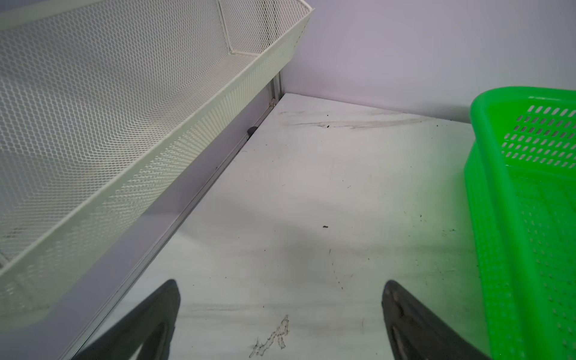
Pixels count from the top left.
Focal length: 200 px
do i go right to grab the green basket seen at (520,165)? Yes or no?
yes

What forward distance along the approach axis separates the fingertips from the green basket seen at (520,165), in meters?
0.188 m

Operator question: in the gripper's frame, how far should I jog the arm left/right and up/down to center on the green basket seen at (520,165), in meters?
right: 0.328 m / down: 0.023 m

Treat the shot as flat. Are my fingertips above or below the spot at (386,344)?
above

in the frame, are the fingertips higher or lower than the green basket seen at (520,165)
lower

